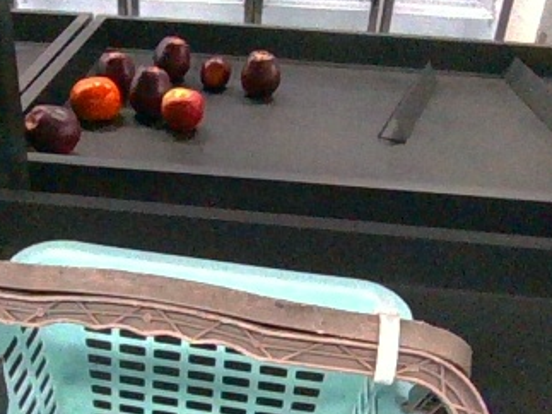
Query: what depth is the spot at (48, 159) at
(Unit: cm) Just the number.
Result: 91.6
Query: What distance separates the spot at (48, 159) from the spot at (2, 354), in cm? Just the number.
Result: 51.8
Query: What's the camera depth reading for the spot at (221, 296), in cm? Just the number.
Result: 27.9
